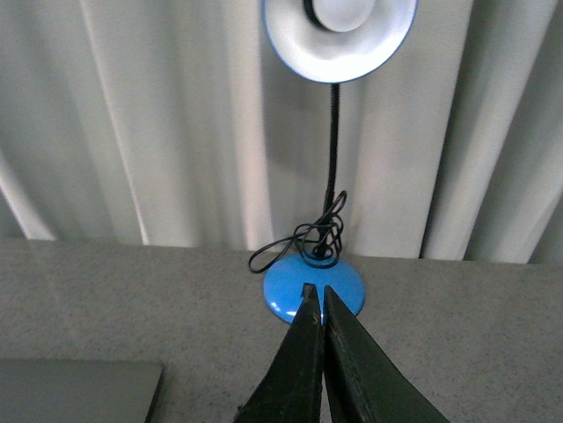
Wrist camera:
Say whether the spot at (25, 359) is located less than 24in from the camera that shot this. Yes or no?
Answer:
Yes.
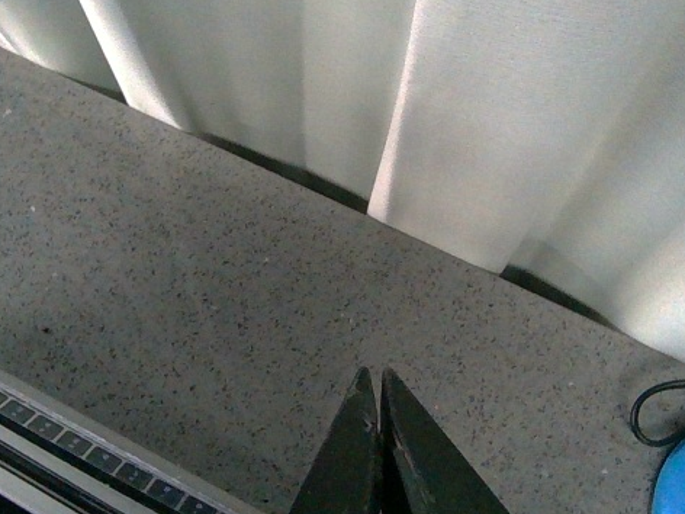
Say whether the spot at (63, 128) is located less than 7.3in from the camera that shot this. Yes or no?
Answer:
No.
